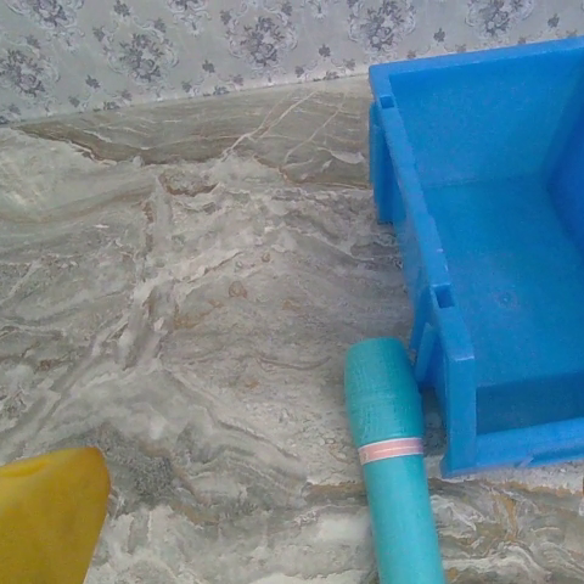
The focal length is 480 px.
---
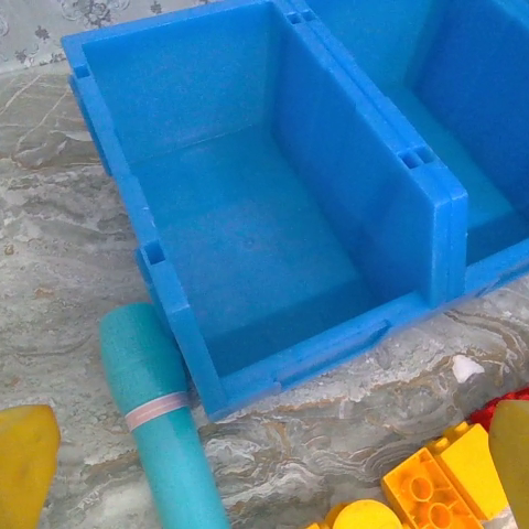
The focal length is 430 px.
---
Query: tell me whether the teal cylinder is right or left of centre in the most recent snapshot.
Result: left
